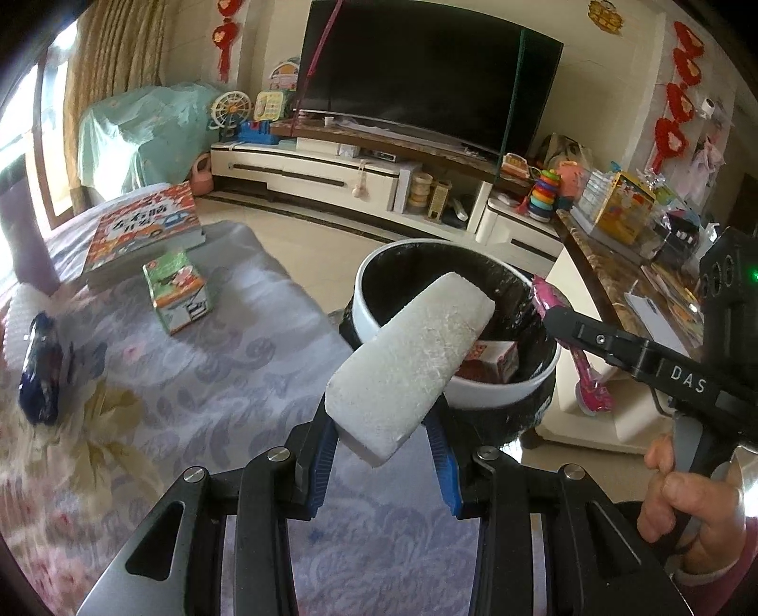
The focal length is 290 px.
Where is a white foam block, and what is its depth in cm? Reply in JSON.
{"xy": [380, 394], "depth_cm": 8.3}
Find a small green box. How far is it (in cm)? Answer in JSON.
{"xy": [180, 298], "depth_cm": 18.7}
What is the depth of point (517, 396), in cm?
19.4
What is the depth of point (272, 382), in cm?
18.1
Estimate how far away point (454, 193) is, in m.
1.31
